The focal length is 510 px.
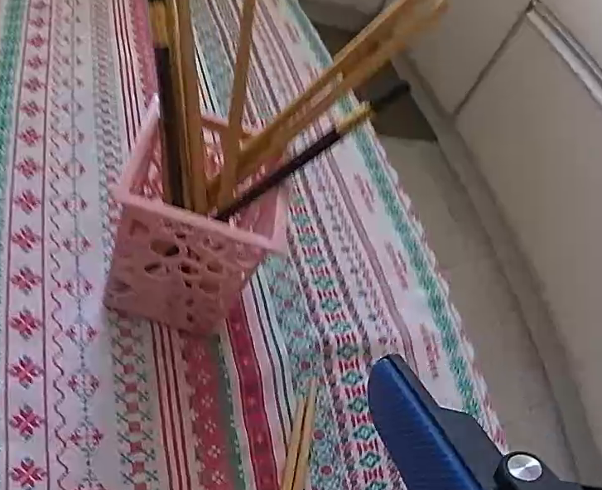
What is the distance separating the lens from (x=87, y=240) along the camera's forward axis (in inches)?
11.47

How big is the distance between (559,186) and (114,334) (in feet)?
2.532

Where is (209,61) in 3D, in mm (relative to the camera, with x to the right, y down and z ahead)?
(-78, -166, 436)

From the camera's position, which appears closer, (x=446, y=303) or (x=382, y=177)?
(x=446, y=303)

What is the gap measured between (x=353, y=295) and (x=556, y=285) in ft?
2.007

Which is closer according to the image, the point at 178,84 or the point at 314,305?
the point at 178,84

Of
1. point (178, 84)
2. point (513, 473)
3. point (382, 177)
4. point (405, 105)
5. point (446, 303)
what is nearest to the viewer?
point (513, 473)

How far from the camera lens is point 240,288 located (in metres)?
0.249

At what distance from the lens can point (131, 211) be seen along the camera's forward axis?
205 millimetres

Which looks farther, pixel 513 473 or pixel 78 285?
pixel 78 285

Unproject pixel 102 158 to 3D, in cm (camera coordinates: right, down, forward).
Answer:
(-13.5, -6.0, 32.9)

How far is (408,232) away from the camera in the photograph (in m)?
0.412

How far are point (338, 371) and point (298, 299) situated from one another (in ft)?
0.176

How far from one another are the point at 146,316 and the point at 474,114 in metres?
0.858

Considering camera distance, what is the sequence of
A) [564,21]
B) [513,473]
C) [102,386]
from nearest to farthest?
[513,473]
[102,386]
[564,21]

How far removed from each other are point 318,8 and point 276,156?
1.019 metres

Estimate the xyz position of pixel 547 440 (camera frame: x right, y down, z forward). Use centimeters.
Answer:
(45.2, 33.4, 77.6)

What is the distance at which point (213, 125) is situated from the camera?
0.254 meters

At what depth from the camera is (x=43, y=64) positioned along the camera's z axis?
354 mm

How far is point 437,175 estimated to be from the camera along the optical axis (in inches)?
40.52

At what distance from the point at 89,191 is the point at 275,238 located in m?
0.157

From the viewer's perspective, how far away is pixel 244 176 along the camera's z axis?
0.258 m

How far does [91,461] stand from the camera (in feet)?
0.734
